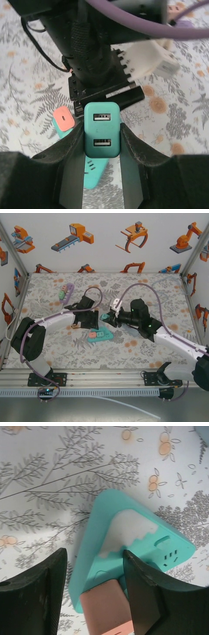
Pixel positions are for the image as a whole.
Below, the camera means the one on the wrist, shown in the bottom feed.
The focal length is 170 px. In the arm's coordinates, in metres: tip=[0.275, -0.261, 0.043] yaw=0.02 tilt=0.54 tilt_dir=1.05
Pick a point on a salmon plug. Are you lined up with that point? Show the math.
Salmon plug: at (105, 609)
Going straight down, the gripper lands at: (94, 552)
Gap right in the picture ~ 0.003 m
Gap up in the picture ~ -0.043 m
Picture right, in the arm's axes = (cos(yaw), sin(yaw)) = (cos(0.02), sin(0.02)) = (1.000, 0.020)
Picture up, in the arm's axes = (-sin(yaw), cos(yaw)) = (-0.020, 1.000)
Move = gap right * picture right + gap up * picture up = 0.003 * (1.000, 0.020) + (-0.043) * (-0.020, 1.000) = (0.004, -0.043) m
New position = tip + move = (0.275, -0.261) + (0.004, -0.043) = (0.279, -0.304) m
Distance to move = sqrt(0.004**2 + (-0.043)**2) = 0.043 m
Lined up (within 0.02 m)? 0.043 >= 0.02, so no
